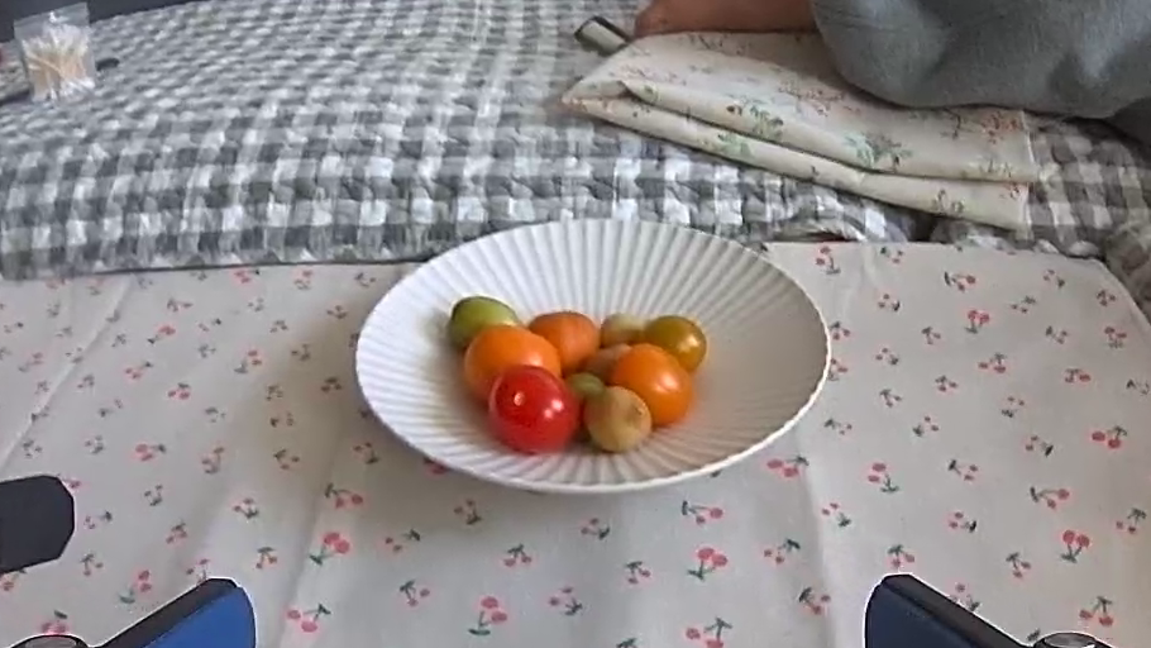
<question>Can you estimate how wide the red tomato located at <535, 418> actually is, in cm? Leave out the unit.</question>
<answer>3.8</answer>
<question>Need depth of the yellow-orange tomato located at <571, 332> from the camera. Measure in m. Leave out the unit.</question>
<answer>0.454</answer>
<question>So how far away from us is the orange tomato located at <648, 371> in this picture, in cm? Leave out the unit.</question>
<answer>41.6</answer>
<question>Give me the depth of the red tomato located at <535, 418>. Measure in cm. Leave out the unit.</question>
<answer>38.7</answer>
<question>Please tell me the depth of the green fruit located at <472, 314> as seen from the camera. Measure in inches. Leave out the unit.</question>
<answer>18.0</answer>
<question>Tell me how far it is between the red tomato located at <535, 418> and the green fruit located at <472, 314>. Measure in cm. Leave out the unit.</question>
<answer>8.9</answer>
